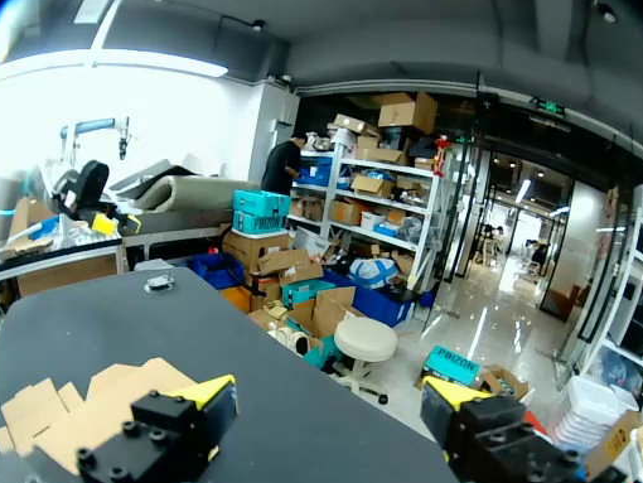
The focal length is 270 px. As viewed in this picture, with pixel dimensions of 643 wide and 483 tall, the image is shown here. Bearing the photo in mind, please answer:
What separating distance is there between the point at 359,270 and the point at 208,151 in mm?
2526

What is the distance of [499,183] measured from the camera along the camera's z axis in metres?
4.813

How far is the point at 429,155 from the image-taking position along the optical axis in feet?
7.251

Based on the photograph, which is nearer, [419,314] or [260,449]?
[260,449]

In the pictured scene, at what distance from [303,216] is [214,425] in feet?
10.533

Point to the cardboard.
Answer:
(95, 399)

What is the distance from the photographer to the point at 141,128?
240.0cm

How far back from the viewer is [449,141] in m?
2.068

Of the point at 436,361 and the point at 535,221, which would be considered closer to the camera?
the point at 436,361

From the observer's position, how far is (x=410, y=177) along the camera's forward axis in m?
2.549

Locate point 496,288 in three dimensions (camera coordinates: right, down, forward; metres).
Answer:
(3.254, 0.758, 4.099)

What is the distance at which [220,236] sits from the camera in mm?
2264

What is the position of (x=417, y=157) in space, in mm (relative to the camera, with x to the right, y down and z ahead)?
(892, -818, 2293)

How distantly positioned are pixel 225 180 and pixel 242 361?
1939mm

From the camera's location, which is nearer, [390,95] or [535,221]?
[390,95]

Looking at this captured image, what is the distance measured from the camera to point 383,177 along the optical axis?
257.0cm

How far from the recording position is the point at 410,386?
4.791 feet

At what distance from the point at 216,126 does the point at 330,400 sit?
143.58 inches
